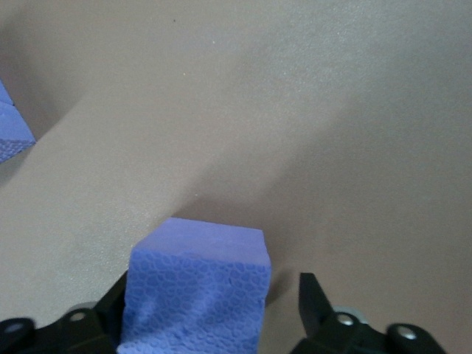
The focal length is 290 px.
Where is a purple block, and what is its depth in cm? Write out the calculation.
Pixel: (199, 274)
Edge pixels: (127, 283), (264, 300)
Apparent size = √((264 − 127)² + (300 − 283)²) = 138 px
Real size ≈ 5.7 cm
Distance from the camera = focal length × real size ÷ apparent size = 290 × 5.7 ÷ 138 = 12.0 cm
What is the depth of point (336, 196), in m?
0.17
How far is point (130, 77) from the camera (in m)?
0.17
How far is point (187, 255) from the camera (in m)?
0.12
